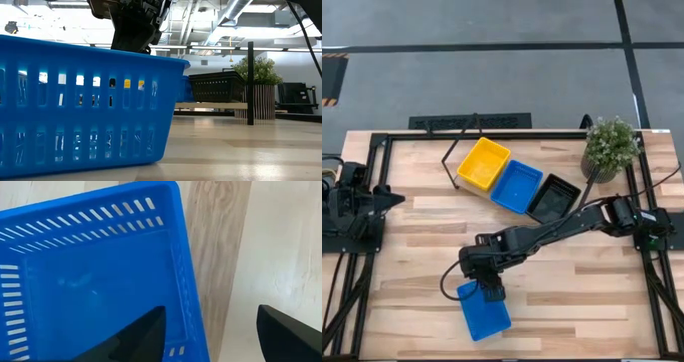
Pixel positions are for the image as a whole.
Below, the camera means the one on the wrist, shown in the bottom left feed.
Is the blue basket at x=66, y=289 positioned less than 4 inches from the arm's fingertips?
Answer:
no
